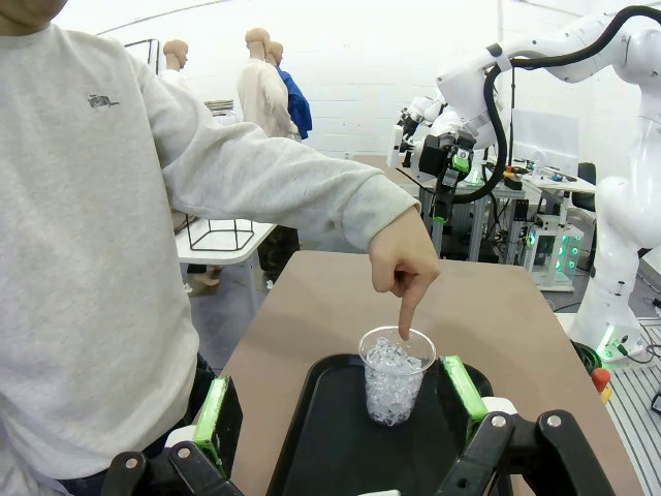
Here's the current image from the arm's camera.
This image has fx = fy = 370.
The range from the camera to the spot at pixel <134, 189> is 384 millimetres.
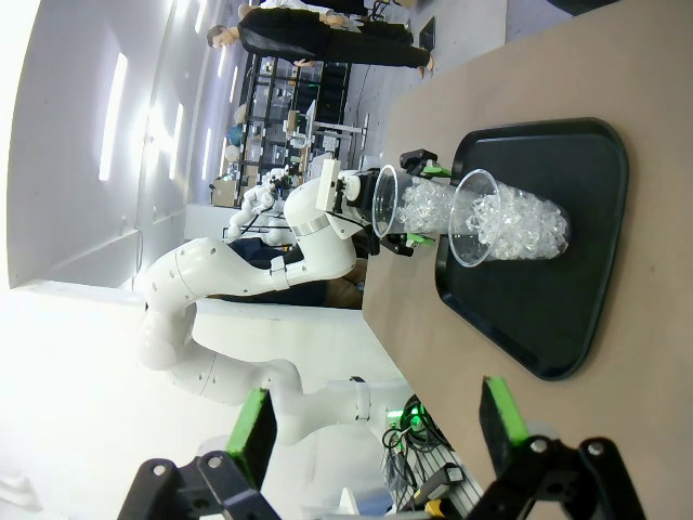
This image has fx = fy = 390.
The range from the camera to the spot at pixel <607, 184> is 306 millimetres.
